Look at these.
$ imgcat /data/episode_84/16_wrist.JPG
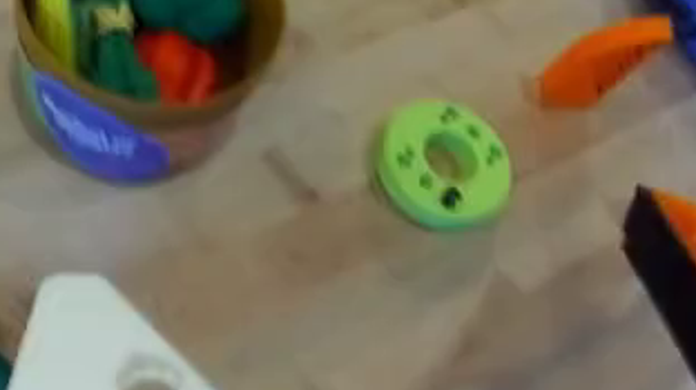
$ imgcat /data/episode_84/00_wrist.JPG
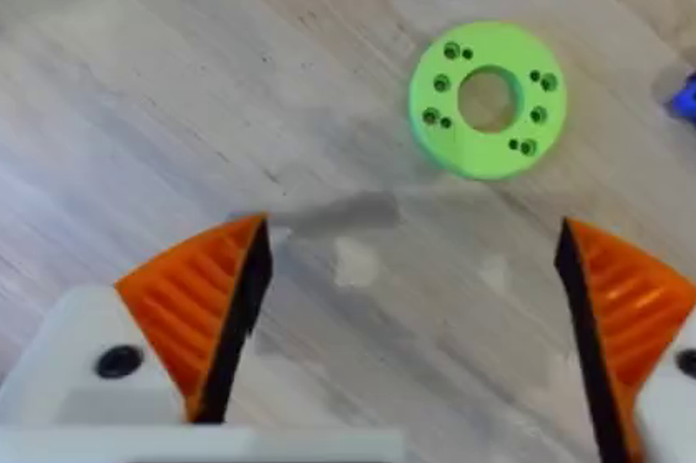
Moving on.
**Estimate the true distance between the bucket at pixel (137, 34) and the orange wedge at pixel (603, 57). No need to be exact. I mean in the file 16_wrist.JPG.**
~32 cm

